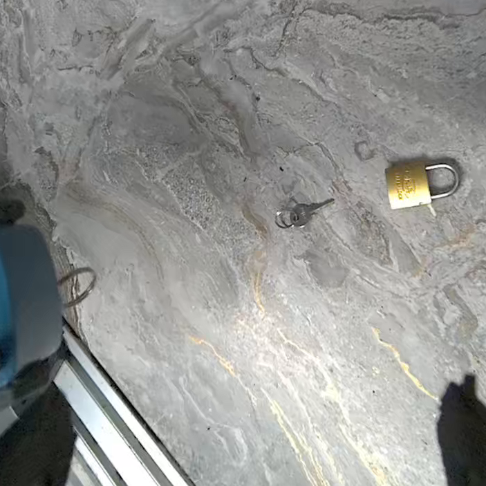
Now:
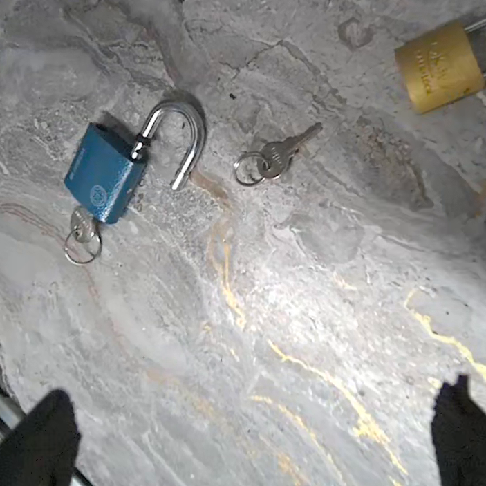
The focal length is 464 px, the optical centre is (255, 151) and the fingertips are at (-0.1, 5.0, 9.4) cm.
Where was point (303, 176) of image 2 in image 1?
[317, 230]
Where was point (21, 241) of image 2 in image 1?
[111, 230]
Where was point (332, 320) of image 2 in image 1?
[320, 322]
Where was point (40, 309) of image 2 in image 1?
[117, 280]
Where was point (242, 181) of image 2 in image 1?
[278, 224]
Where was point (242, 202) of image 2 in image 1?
[275, 237]
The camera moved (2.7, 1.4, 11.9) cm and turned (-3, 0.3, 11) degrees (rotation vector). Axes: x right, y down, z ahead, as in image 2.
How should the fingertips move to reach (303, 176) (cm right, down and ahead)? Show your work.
Match in image 1: (317, 230)
Lens distortion: small, but non-square pixels can throw off triangulation
Depth ≈ 19.6 cm
Right of the camera = (x - centre x) · depth / focal length = (303 - 255) · 19.6 / 464 = 2.0 cm
Down from the camera = (y - centre y) · depth / focal length = (176 - 151) · 19.6 / 464 = 1.1 cm
Offset = (right, down, depth) - fingertips = (2.0, 1.1, 19.6) - (-0.1, 5.0, 9.4) = (2.1, -3.9, 10.2) cm
Would the fingertips close on that exact spot? no
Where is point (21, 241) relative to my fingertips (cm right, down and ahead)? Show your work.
Match in image 1: (111, 230)
Lens distortion: small
Corrected for the turn = (111, 230) rotated by (3, -0.3, -11) degrees = (125, 231)
Shift in x = 125 - 21 = 104 px
Pixels from centre = 125 - 255 = -130 px
Depth = (focal length · move right - pixels from centre · move ahead) / shift = (464 · 2.7 - (-130) · 11.9) / 104 = (1252.8 - (-1547)) / 104 = 2799.8 / 104 = 26.9 cm
Right of the camera ≈ -13.5 cm
Down from the camera ≈ 4.9 cm
Offset = (right, down, depth) - fingertips = (-13.5, 4.9, 26.9) - (-0.1, 5.0, 9.4) = (-13.4, -0.1, 17.5) cm
Would the fingertips close on that exact spot? no
